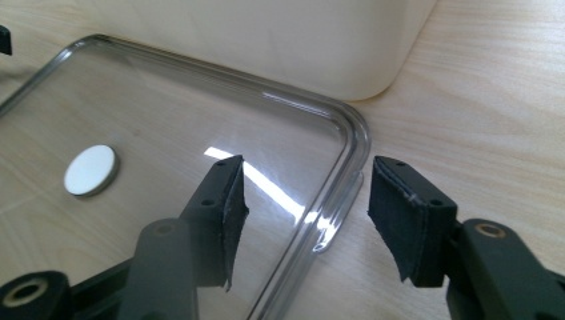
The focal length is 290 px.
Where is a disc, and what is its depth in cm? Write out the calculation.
Position in the image: (92, 171)
Endpoints: (70, 192), (113, 149)
Apparent size = sqrt((113 - 70)**2 + (192 - 149)**2) = 61 px
Actual size ~ 3.5 cm
Depth = focal length * actual size / apparent size = 290 * 3.5 / 61 = 16.6 cm
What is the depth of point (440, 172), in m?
0.138
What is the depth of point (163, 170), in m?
0.175
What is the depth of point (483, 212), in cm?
12.5
